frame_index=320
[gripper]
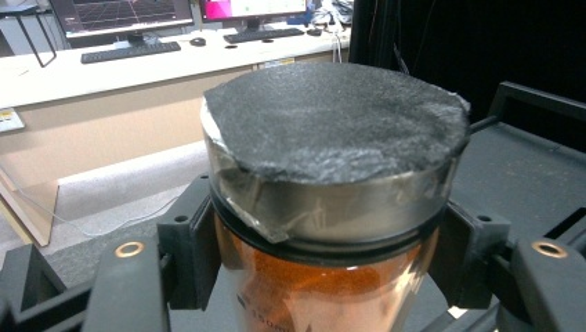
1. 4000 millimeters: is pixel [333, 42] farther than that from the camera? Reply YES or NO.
NO
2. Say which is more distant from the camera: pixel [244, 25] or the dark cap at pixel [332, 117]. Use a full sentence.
Of pixel [244, 25] and the dark cap at pixel [332, 117], the more remote from the camera is pixel [244, 25].
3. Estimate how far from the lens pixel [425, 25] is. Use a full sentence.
The camera sees pixel [425, 25] at a depth of 1034 millimeters.
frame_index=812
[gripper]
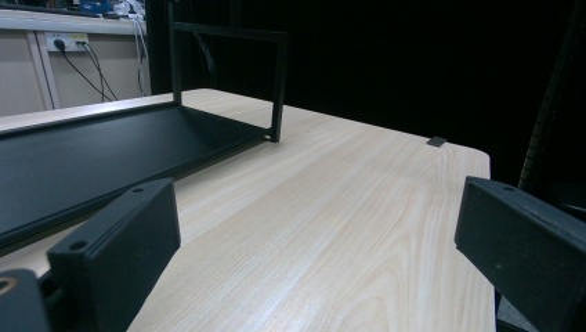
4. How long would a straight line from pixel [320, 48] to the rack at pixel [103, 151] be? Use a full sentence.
Measured in 3D, the distance from pixel [320, 48] to the rack at pixel [103, 151] is 889 millimeters.
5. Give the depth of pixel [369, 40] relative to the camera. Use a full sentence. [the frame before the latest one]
Pixel [369, 40] appears at a camera distance of 1084 millimeters.
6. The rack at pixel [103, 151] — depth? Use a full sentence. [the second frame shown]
The depth of the rack at pixel [103, 151] is 318 millimeters.
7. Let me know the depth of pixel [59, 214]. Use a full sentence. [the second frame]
Along the camera's viewing axis, pixel [59, 214] is 212 millimeters out.
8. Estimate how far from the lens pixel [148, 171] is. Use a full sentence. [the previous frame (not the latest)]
From where the picture was taken, pixel [148, 171] is about 1910 millimeters away.
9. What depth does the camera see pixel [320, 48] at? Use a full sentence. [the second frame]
The z-distance from the camera to pixel [320, 48] is 1053 millimeters.
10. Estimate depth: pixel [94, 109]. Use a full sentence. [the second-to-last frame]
Seen from the camera, pixel [94, 109] lies at a depth of 1266 millimeters.
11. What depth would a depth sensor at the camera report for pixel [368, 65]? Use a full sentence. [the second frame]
In camera coordinates, pixel [368, 65] has a depth of 977 millimeters.
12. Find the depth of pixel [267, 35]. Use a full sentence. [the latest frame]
The depth of pixel [267, 35] is 344 millimeters.
